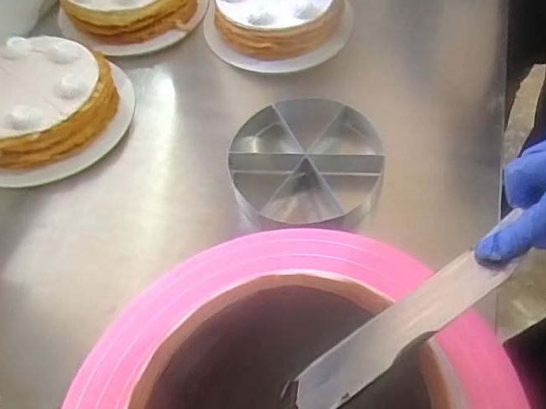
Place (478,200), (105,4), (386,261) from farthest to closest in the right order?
(105,4)
(478,200)
(386,261)

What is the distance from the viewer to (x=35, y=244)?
0.583m

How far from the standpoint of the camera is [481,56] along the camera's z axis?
2.819 ft

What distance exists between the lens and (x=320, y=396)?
288 millimetres

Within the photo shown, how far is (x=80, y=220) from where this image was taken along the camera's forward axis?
0.585 meters

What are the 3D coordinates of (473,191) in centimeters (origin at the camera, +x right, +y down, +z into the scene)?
(22.9, -1.4, 57.3)

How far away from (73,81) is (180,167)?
0.154 metres

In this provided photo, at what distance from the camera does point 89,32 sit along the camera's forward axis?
0.724m

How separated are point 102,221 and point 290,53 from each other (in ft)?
1.004

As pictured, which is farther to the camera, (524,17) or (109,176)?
(524,17)

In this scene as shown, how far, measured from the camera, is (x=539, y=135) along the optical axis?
0.979 m

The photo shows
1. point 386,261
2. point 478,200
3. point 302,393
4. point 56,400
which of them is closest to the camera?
point 302,393

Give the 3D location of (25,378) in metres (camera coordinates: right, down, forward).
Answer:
(-0.225, 0.158, 0.531)

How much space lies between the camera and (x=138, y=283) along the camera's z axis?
0.540 meters

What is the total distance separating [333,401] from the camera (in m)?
0.285

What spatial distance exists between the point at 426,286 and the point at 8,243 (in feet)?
1.510

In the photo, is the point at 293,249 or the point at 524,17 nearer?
the point at 293,249

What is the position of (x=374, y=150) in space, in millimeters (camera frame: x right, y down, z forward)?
(120, -63, 595)

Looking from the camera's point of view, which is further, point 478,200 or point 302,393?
point 478,200

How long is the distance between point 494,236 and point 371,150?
30.1 centimetres

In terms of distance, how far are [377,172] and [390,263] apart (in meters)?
0.207

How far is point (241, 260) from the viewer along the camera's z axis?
40.1 cm

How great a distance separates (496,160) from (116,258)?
426mm
